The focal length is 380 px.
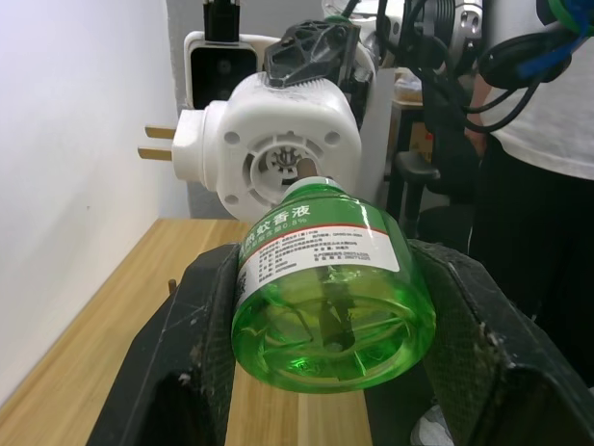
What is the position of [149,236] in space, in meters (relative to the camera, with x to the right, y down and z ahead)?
(-0.221, 0.020, 0.569)

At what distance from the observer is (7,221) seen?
30.9 cm

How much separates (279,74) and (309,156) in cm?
3.1

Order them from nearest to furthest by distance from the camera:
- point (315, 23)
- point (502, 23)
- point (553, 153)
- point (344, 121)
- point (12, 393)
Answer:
1. point (344, 121)
2. point (315, 23)
3. point (502, 23)
4. point (12, 393)
5. point (553, 153)

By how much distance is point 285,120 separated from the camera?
0.402 ft

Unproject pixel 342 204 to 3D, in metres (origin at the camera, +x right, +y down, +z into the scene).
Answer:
(0.010, -0.004, 0.081)

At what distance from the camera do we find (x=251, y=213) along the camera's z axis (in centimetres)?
14.2

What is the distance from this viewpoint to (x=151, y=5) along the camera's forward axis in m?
0.59

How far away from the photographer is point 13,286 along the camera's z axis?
12.48 inches

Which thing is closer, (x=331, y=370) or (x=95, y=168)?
(x=331, y=370)

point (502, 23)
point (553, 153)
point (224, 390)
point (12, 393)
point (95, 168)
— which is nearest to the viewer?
point (224, 390)

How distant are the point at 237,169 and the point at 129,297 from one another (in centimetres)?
36.0

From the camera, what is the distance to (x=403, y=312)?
71 mm

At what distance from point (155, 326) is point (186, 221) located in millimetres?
576

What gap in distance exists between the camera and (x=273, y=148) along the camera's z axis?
0.13 metres

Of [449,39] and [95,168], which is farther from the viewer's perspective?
[95,168]

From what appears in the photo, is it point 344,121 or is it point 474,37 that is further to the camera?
point 474,37

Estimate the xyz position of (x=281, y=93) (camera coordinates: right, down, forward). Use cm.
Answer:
(-0.5, -4.3, 12.6)

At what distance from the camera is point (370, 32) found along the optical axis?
27.3 centimetres

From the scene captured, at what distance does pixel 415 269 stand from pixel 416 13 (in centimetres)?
26.1

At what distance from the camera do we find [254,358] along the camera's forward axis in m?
0.08

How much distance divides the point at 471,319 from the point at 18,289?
37.6cm

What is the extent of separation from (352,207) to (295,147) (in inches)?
2.13
